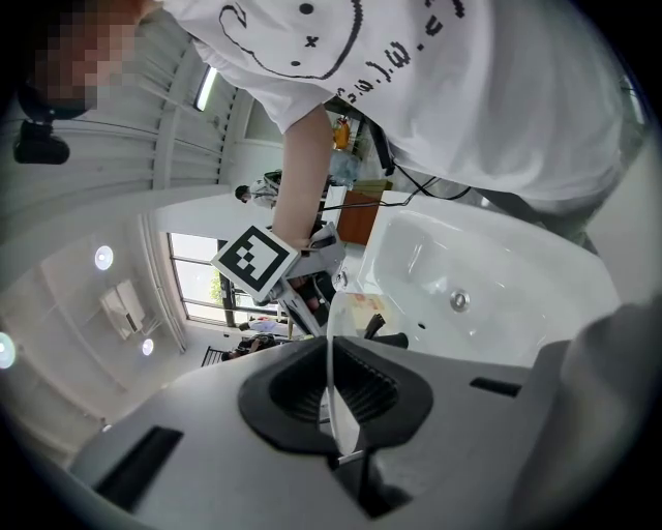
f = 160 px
Q1. Depth of the spot at pixel (215, 284) from the viewer in m? A rough figure will do.
A1. The spot at pixel (215, 284) sits about 4.2 m away.

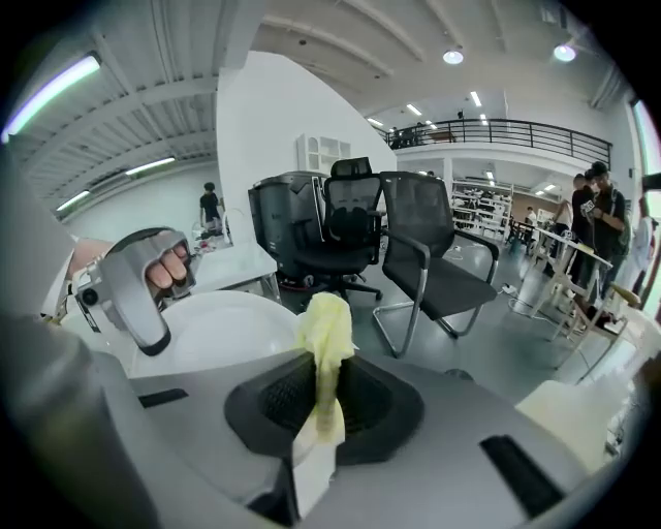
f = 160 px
Q2. Depth of the spot at pixel (376, 278) from the viewer in m? A rough figure will do.
A2. The spot at pixel (376, 278) sits about 1.6 m away.

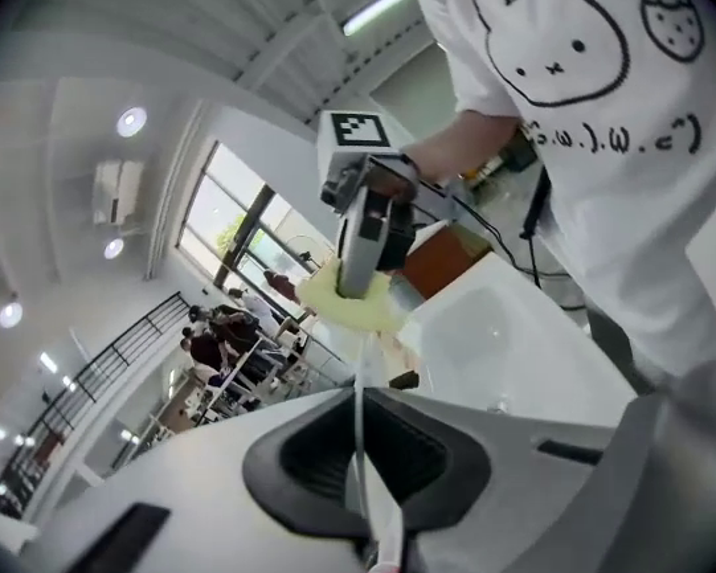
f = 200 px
Q3. Depth of the spot at pixel (417, 129) from the viewer in m? A rough figure will do.
A3. The spot at pixel (417, 129) sits about 2.9 m away.

